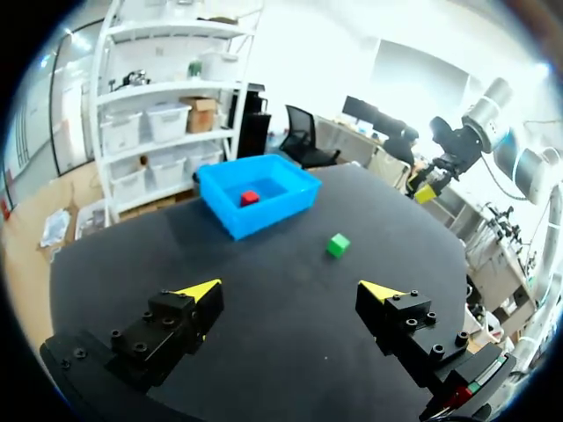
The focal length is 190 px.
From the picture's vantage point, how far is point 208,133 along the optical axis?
1.206m

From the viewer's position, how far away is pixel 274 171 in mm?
505

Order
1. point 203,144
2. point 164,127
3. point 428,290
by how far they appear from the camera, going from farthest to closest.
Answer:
1. point 203,144
2. point 164,127
3. point 428,290

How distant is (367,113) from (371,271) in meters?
3.065

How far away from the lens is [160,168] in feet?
3.568

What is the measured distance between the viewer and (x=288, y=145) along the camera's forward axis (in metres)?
1.798

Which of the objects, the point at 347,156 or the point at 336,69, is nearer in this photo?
the point at 336,69

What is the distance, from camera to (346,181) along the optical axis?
2.179 ft

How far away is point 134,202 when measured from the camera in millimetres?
1039

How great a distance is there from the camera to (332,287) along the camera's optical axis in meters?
0.290

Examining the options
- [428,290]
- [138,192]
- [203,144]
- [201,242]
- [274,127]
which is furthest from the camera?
[274,127]

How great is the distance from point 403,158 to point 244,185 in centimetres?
186.7

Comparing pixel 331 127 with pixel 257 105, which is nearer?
pixel 257 105

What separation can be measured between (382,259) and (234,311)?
0.324 m

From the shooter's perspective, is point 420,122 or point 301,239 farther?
point 420,122

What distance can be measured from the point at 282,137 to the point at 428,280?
2.185 m

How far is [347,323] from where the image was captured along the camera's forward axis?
241 mm

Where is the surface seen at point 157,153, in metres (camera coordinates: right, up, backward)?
(-1.044, 0.490, -1.144)

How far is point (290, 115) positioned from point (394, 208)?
4.609 ft

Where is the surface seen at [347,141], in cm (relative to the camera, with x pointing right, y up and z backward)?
(102.0, 131.3, -300.0)

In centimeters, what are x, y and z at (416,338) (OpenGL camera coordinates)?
(4.4, -4.3, -4.2)

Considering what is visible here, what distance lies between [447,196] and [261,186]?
296.6 centimetres

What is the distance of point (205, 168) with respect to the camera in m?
0.357
